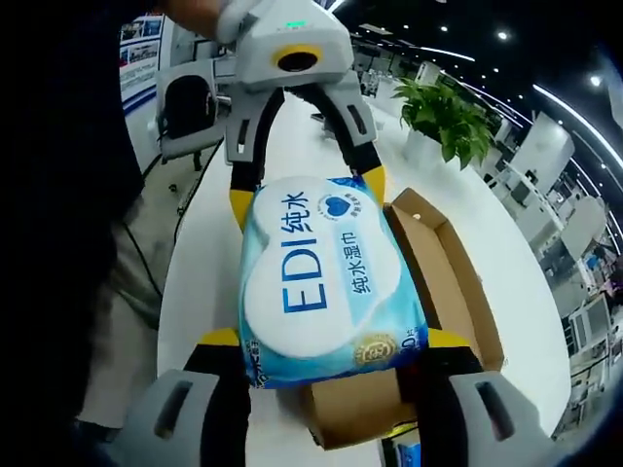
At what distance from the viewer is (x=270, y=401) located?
0.585 feet

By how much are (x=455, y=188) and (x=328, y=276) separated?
2.457ft

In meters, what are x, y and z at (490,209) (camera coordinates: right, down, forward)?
(0.656, -0.113, 0.632)

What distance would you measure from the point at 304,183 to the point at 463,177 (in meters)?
0.917

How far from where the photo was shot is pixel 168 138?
2.949 ft

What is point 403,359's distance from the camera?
3.07 inches

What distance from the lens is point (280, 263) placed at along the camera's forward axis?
0.090 m

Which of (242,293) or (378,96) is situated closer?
(242,293)

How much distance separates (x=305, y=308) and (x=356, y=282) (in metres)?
0.024

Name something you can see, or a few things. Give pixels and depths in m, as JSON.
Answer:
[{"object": "box", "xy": [453, 263], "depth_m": 0.334}, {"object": "potted plant", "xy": [450, 117], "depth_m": 0.446}, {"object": "chair", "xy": [185, 107], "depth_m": 0.852}, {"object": "table", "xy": [195, 272], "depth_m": 0.257}]

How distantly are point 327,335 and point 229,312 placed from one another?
0.723ft

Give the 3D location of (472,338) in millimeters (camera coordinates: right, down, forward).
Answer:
(233, 162, 239)

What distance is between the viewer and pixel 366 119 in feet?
0.457

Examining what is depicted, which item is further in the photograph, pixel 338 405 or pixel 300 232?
pixel 338 405

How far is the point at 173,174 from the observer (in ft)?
4.234

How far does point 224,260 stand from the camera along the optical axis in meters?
0.283

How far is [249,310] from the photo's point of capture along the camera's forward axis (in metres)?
0.076
